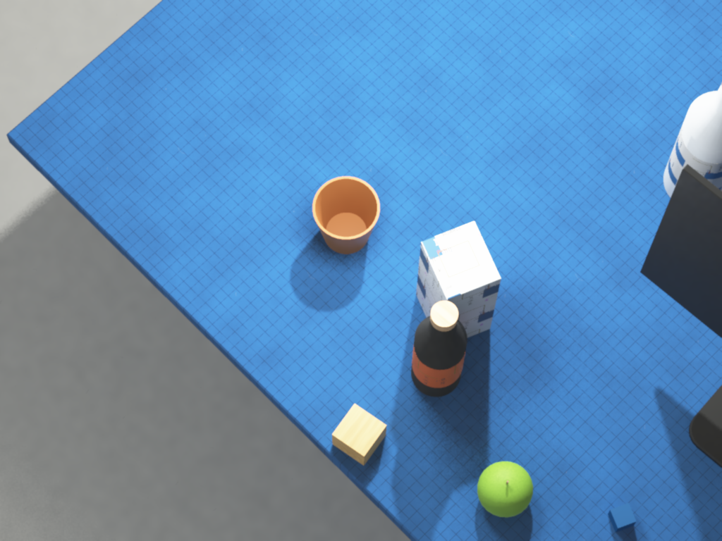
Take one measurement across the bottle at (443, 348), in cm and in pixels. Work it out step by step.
True size ~ 5.7 cm
Opposite edges: (414, 345), (464, 351)
Apparent size = sqrt((464 - 414)**2 + (351 - 345)**2) = 50 px
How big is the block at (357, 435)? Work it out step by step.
True size ~ 5.4 cm
Opposite edges: (346, 453), (372, 415)
Apparent size = sqrt((372 - 346)**2 + (453 - 415)**2) = 46 px
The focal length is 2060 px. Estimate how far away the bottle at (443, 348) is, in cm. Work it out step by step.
Distance from the camera = focal length * true size / apparent size = 2060 * 5.7 / 50 = 234.8 cm
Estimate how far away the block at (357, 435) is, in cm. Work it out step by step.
Distance from the camera = focal length * true size / apparent size = 2060 * 5.4 / 46 = 241.8 cm
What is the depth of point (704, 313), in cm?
232.2
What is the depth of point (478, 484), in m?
2.38
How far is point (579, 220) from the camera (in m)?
2.52
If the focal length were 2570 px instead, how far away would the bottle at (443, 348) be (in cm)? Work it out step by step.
Distance from the camera = focal length * true size / apparent size = 2570 * 5.7 / 50 = 293.0 cm
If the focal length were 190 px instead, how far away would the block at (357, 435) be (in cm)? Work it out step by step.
Distance from the camera = focal length * true size / apparent size = 190 * 5.4 / 46 = 22.3 cm
